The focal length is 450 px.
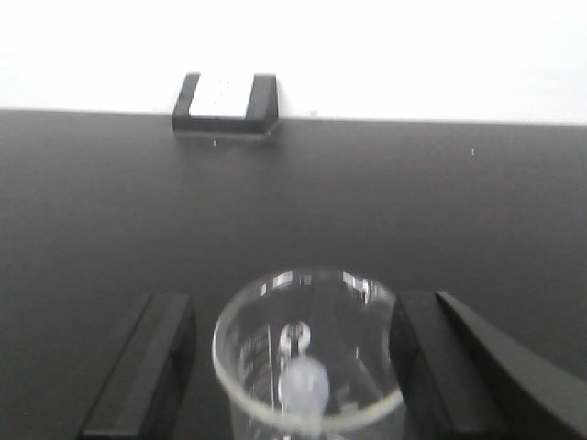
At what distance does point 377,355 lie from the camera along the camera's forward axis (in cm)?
19.8

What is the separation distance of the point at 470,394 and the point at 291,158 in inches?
20.27

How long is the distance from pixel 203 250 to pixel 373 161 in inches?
10.36

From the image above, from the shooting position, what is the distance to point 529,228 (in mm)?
412

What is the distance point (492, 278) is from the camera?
0.35 metres

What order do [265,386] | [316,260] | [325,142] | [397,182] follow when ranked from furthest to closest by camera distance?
[325,142] → [397,182] → [316,260] → [265,386]

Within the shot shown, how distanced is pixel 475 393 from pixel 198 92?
67.2 centimetres

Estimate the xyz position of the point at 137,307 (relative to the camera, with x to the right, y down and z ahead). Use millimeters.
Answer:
(-36, 24, 106)

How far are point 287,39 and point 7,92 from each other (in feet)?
1.71

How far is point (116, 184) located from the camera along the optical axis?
0.53 meters

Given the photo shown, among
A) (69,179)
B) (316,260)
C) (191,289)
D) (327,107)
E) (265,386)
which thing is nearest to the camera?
(265,386)

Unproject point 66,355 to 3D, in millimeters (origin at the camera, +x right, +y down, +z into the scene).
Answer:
(-145, 95, 291)

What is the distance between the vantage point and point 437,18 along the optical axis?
0.63 metres

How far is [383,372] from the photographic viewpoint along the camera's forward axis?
19.8 centimetres

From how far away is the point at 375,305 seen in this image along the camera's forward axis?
0.628 feet

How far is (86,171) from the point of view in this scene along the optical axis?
56.6cm

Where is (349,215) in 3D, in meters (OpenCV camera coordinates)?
(0.055, 0.009, 0.444)

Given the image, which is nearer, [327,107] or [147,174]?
[147,174]

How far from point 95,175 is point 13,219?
0.12 m

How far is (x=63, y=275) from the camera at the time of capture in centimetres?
37.0

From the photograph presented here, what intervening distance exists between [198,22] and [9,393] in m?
0.58

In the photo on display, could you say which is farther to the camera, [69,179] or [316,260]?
[69,179]
